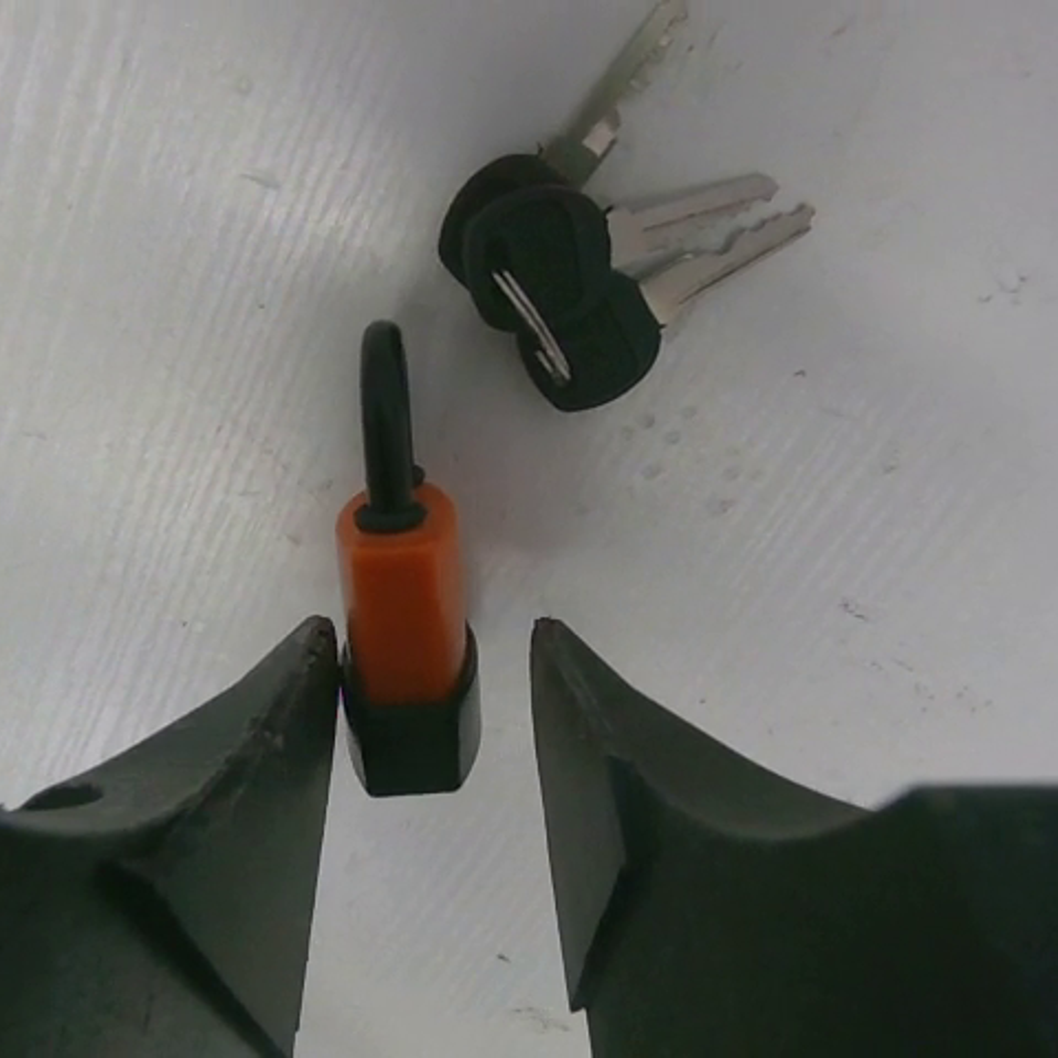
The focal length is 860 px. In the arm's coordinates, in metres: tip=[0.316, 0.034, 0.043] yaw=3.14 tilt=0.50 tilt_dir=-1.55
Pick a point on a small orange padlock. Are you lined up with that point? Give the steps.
Small orange padlock: pixel (408, 660)
Going straight down, the gripper lands at: (435, 636)
Offset right in the picture ~ -0.004 m
Offset up in the picture ~ 0.004 m
Picture right, in the arm's axes = (cos(yaw), sin(yaw)) = (cos(3.14), sin(3.14)) = (-1.000, 0.002)
Picture up, in the arm's axes = (-sin(yaw), cos(yaw)) = (-0.002, -1.000)
Move = offset right * picture right + offset up * picture up = -0.004 * (-1.000, 0.002) + 0.004 * (-0.002, -1.000) = (0.004, -0.004) m
New position = tip + move = (0.316, 0.034) + (0.004, -0.004) = (0.320, 0.030) m
Distance to move = sqrt(0.004**2 + (-0.004)**2) = 0.006 m
Lined up (within 0.02 m)? 0.006 < 0.02, so yes
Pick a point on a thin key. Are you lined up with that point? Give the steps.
Thin key: pixel (580, 148)
Going straight down, the gripper lands at: (435, 636)
Offset right in the picture ~ 0.024 m
Offset up in the picture ~ 0.079 m
Picture right, in the arm's axes = (cos(yaw), sin(yaw)) = (cos(3.14), sin(3.14)) = (-1.000, 0.002)
Picture up, in the arm's axes = (-sin(yaw), cos(yaw)) = (-0.002, -1.000)
Move = offset right * picture right + offset up * picture up = 0.024 * (-1.000, 0.002) + 0.079 * (-0.002, -1.000) = (-0.024, -0.079) m
New position = tip + move = (0.316, 0.034) + (-0.024, -0.079) = (0.292, -0.045) m
Distance to move = sqrt((-0.024)**2 + (-0.079)**2) = 0.083 m
Lined up (within 0.02 m)? 0.083 >= 0.02, so no
